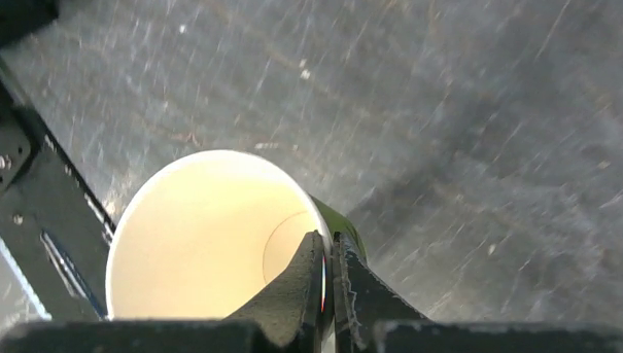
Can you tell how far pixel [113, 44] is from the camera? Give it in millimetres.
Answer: Looks like 374 mm.
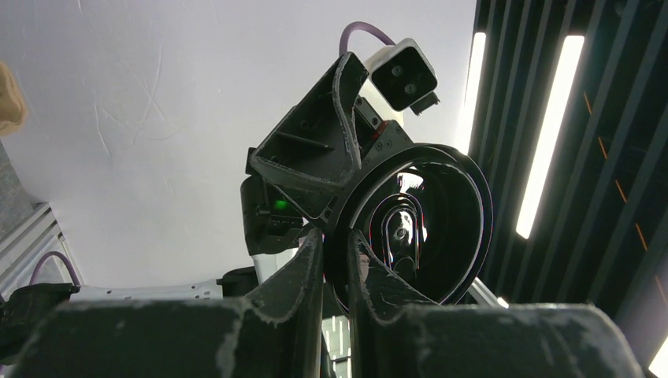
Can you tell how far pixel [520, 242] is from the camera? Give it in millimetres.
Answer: Looks like 2366 mm.
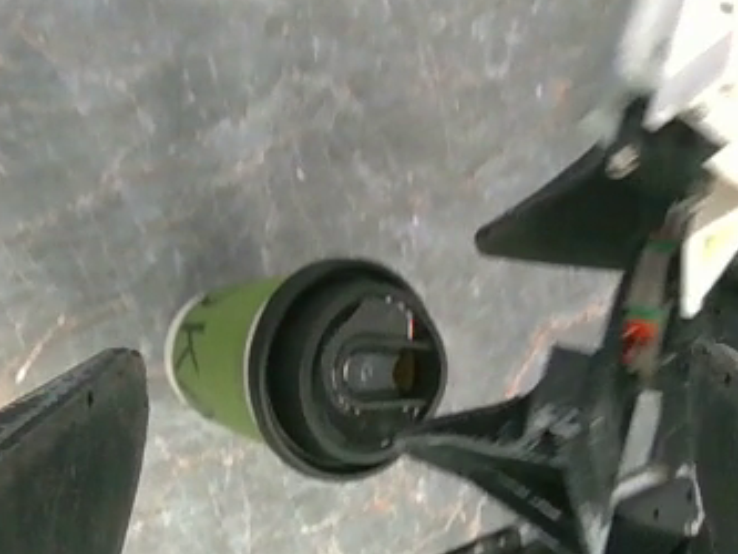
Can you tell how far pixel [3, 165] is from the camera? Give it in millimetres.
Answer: Looks like 412 mm.
